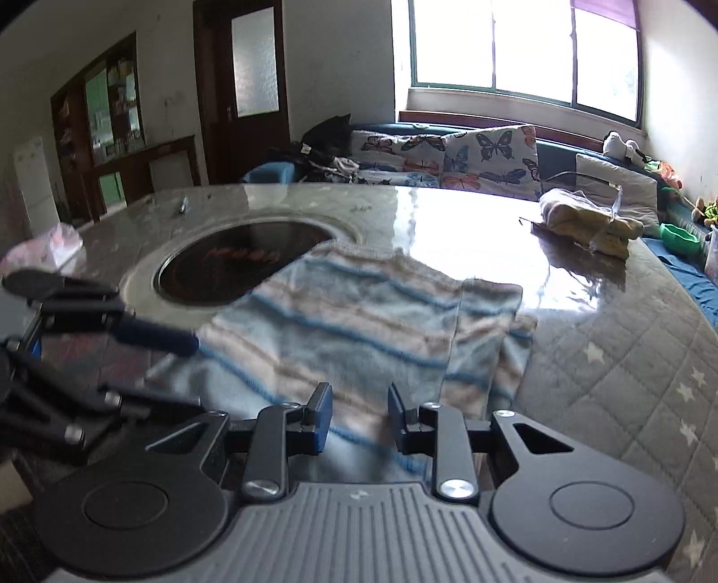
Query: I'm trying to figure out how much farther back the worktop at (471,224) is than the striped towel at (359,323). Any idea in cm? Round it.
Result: about 23 cm
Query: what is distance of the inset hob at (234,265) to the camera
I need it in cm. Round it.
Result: about 38 cm
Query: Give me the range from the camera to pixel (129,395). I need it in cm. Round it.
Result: about 12 cm
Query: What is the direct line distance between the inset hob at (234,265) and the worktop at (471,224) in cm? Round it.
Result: about 33 cm
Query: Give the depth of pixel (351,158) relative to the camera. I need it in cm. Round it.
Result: about 191 cm
